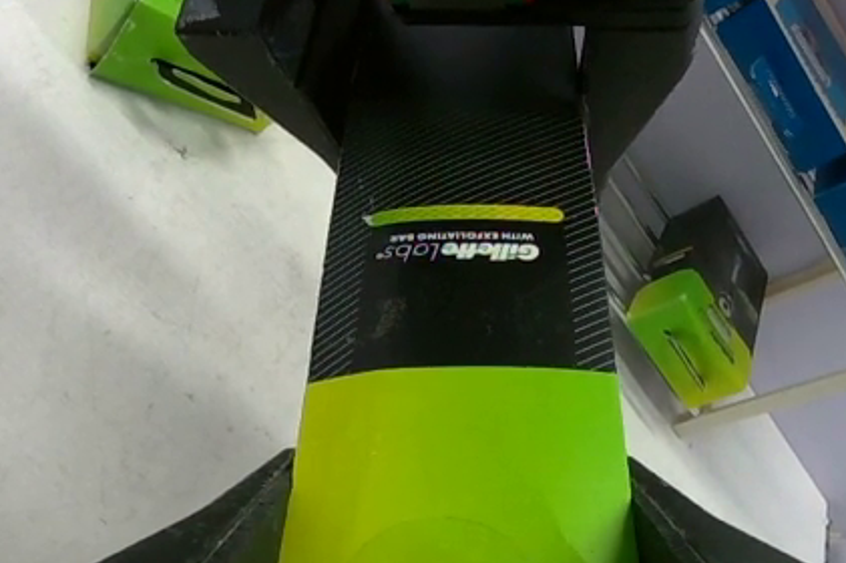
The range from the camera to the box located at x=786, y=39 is 48 centimetres.
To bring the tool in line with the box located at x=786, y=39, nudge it right.
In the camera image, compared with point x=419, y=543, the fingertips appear higher.
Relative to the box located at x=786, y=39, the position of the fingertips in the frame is lower.
